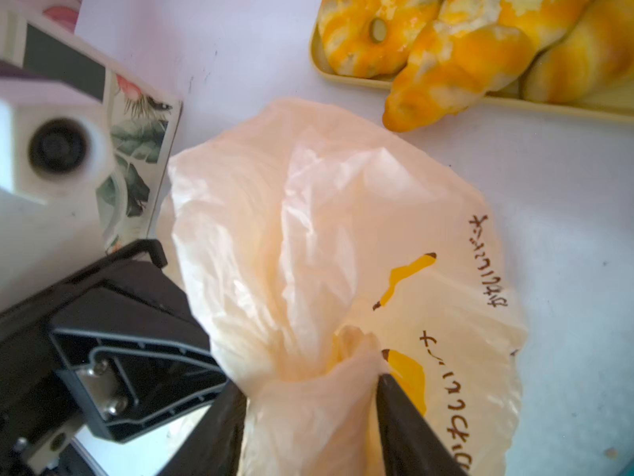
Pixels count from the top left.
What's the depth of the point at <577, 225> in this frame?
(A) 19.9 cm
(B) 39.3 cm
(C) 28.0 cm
(A) 19.9 cm
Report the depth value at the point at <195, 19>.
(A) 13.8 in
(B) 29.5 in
(A) 13.8 in
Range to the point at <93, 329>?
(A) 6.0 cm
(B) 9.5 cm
(B) 9.5 cm
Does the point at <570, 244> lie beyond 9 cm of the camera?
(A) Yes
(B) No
(A) Yes
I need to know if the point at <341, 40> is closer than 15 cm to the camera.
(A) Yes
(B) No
(B) No
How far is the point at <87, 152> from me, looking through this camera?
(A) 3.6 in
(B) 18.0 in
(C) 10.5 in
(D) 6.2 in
(A) 3.6 in
